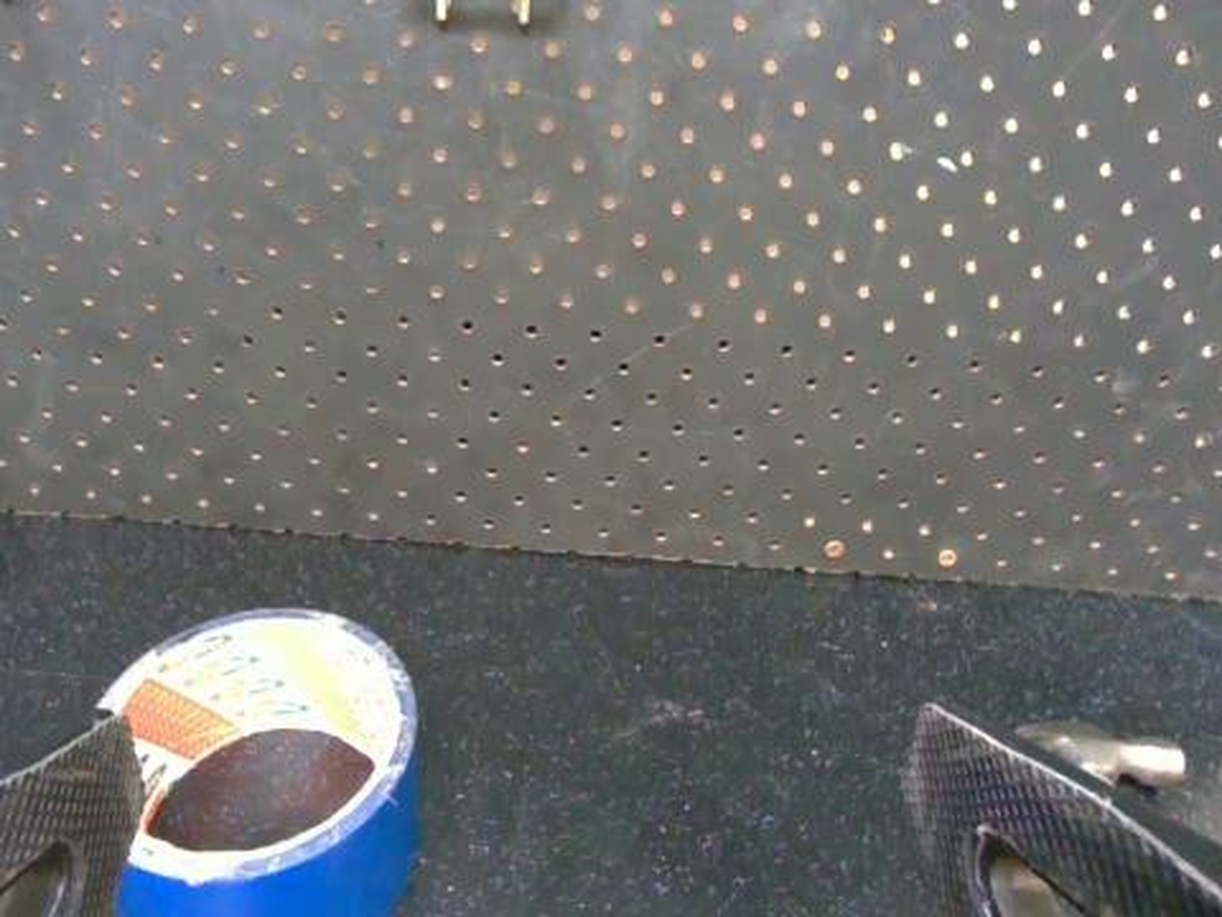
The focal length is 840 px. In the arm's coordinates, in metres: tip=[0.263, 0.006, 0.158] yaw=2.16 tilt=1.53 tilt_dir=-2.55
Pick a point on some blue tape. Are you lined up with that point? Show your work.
Blue tape: pixel (339, 874)
Spot straight below the gripper: below the picture
Gap right in the picture ≈ -0.038 m
Gap up in the picture ≈ 0.052 m
Picture right, in the arm's axes = (cos(yaw), sin(yaw)) = (cos(2.16), sin(2.16)) = (-0.556, 0.831)
Picture up, in the arm's axes = (-sin(yaw), cos(yaw)) = (-0.831, -0.556)
Move = gap right × picture right + gap up × picture up = -0.038 × (-0.556, 0.831) + 0.052 × (-0.831, -0.556) = (-0.022, -0.060) m
Target = tip + move = (0.263, 0.006) + (-0.022, -0.060) = (0.241, -0.054) m
Length of the move = √((-0.022)² + (-0.060)²) = 0.064 m
Lined up (within 0.02 m)? 0.064 ≥ 0.02, so no
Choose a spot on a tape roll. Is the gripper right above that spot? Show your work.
Tape roll: pixel (266, 671)
Spot straight below the gripper: below the picture
Gap right in the picture ≈ -0.078 m
Gap up in the picture ≈ 0.126 m
Picture right, in the arm's axes = (cos(yaw), sin(yaw)) = (cos(2.16), sin(2.16)) = (-0.556, 0.831)
Picture up, in the arm's axes = (-sin(yaw), cos(yaw)) = (-0.831, -0.556)
Move = gap right × picture right + gap up × picture up = -0.078 × (-0.556, 0.831) + 0.126 × (-0.831, -0.556) = (-0.061, -0.135) m
Target = tip + move = (0.263, 0.006) + (-0.061, -0.135) = (0.202, -0.129) m
Length of the move = √((-0.061)² + (-0.135)²) = 0.148 m
Lined up (within 0.02 m)? 0.148 ≥ 0.02, so no
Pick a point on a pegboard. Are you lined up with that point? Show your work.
Pegboard: pixel (770, 284)
Spot straight below the gripper: below the picture
Gap right in the picture ≈ 0.090 m
Gap up in the picture ≈ 0.245 m
Picture right, in the arm's axes = (cos(yaw), sin(yaw)) = (cos(2.16), sin(2.16)) = (-0.556, 0.831)
Picture up, in the arm's axes = (-sin(yaw), cos(yaw)) = (-0.831, -0.556)
Move = gap right × picture right + gap up × picture up = 0.090 × (-0.556, 0.831) + 0.245 × (-0.831, -0.556) = (-0.254, -0.061) m
Target = tip + move = (0.263, 0.006) + (-0.254, -0.061) = (0.009, -0.055) m
Length of the move = √((-0.254)² + (-0.061)²) = 0.261 m
Lined up (within 0.02 m)? 0.261 ≥ 0.02, so no
